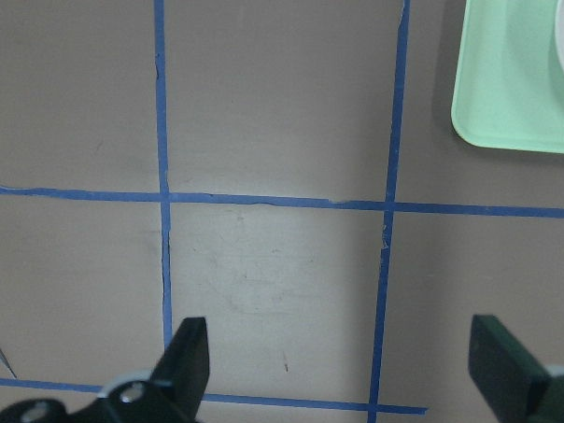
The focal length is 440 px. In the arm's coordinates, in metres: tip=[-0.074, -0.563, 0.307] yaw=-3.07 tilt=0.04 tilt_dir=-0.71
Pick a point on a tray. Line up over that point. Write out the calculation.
Tray: pixel (515, 102)
Going straight down, the gripper lands at: (333, 208)
Offset right in the picture ≈ 0.182 m
Offset up in the picture ≈ 0.104 m
Picture right, in the arm's axes = (cos(yaw), sin(yaw)) = (cos(-3.07), sin(-3.07)) = (-0.997, -0.072)
Picture up, in the arm's axes = (-sin(yaw), cos(yaw)) = (0.072, -0.997)
Move = offset right × picture right + offset up × picture up = 0.182 × (-0.997, -0.072) + 0.104 × (0.072, -0.997) = (-0.174, -0.117) m
New position = tip + move = (-0.074, -0.563) + (-0.174, -0.117) = (-0.248, -0.680) m
Distance to move = √((-0.174)² + (-0.117)²) = 0.210 m
Lined up to begin with (within 0.02 m)? 0.210 ≥ 0.02, so no
